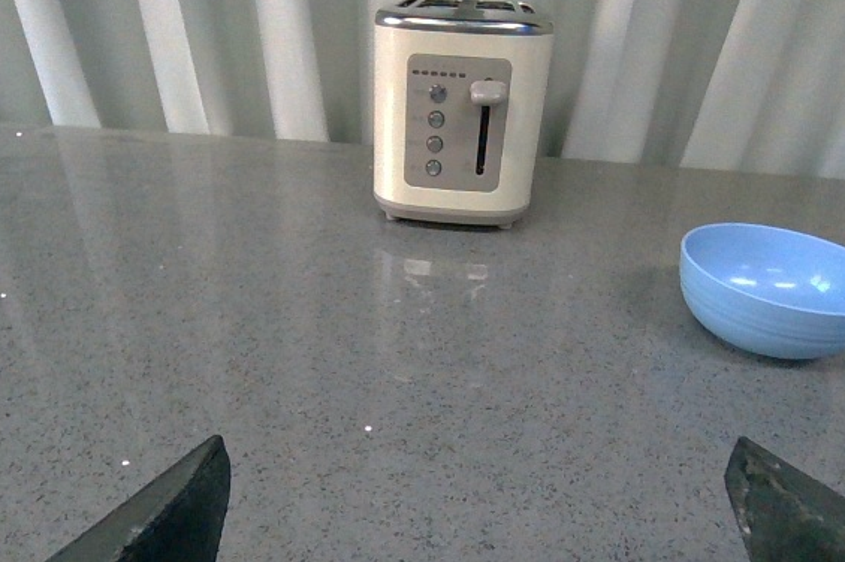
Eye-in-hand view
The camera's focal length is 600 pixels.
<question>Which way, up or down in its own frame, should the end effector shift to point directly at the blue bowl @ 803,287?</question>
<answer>Down</answer>
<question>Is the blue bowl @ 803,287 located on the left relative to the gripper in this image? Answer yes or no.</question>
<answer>No</answer>
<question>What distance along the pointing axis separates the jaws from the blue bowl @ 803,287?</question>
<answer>31.6 centimeters</answer>
